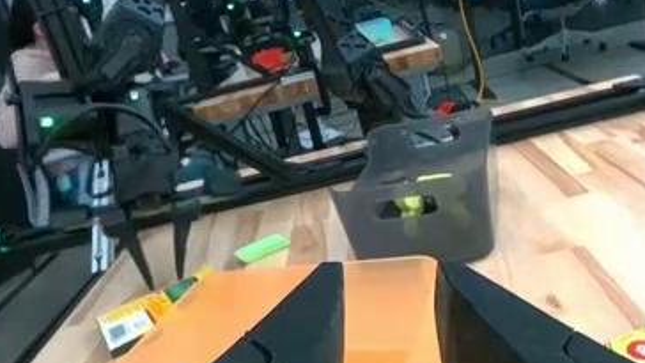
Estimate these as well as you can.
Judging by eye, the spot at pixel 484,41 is 181.5 inches from the camera.
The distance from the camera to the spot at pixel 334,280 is 3.8 inches.
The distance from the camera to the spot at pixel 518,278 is 17.4 inches.
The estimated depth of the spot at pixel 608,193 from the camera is 21.0 inches.
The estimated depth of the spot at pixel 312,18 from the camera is 27.2 inches.
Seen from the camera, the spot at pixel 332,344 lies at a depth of 3.3 inches.
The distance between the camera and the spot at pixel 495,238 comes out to 20.2 inches.
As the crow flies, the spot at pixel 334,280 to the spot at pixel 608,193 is 20.2 inches.
